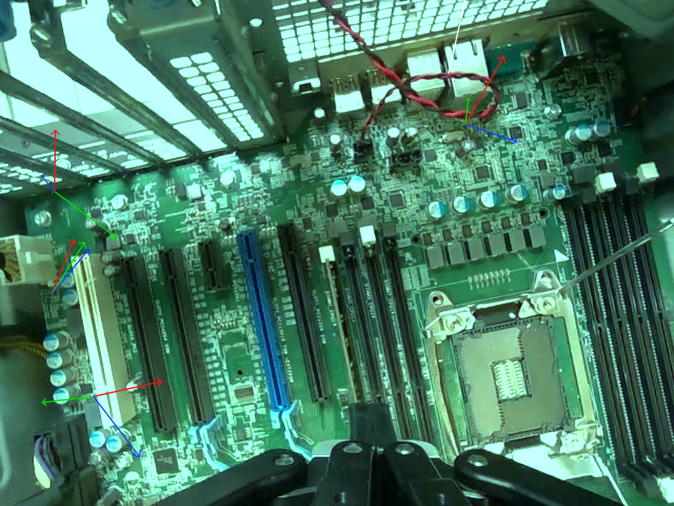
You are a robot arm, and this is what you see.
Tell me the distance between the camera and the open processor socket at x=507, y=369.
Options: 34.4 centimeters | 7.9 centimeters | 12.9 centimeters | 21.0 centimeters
21.0 centimeters
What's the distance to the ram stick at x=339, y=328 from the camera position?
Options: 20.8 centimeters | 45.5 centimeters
20.8 centimeters
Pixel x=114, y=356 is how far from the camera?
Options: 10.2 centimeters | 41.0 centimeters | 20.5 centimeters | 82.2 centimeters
20.5 centimeters
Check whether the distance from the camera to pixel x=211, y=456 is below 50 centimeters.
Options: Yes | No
Yes
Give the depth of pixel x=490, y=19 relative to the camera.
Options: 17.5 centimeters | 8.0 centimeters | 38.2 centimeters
17.5 centimeters
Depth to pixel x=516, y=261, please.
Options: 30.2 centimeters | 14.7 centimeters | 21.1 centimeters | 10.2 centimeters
21.1 centimeters
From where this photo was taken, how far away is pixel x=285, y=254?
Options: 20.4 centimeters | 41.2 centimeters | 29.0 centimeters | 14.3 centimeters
20.4 centimeters
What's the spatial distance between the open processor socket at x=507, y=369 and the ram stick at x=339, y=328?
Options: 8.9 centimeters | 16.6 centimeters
8.9 centimeters
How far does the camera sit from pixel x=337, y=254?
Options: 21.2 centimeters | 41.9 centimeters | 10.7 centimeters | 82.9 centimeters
21.2 centimeters
